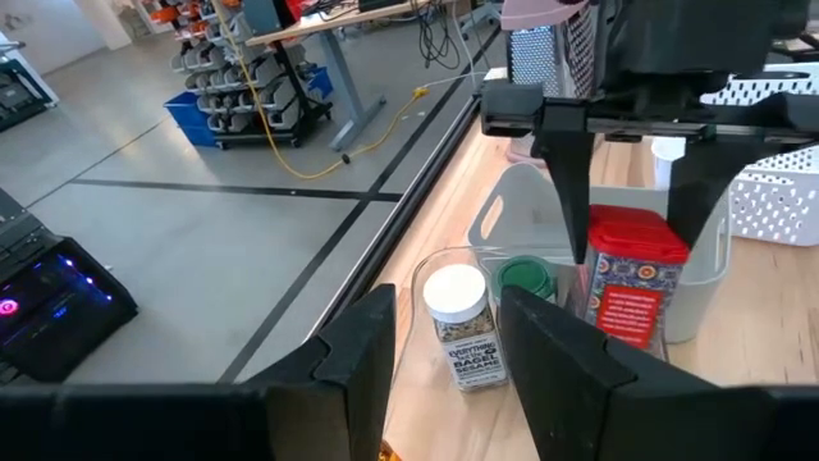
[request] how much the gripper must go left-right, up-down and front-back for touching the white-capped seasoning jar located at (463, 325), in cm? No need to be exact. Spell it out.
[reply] Two centimetres to the right, ten centimetres down, fifteen centimetres forward
